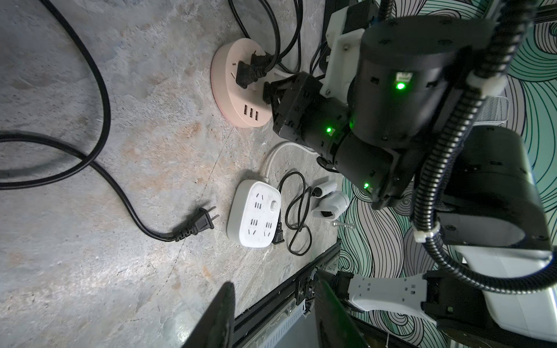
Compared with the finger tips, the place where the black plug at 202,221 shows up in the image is higher.
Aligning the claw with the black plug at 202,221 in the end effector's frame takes 0.091 m to the left and 0.068 m down.
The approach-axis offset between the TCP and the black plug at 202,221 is 0.132 m.
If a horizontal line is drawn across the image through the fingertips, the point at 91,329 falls below it.
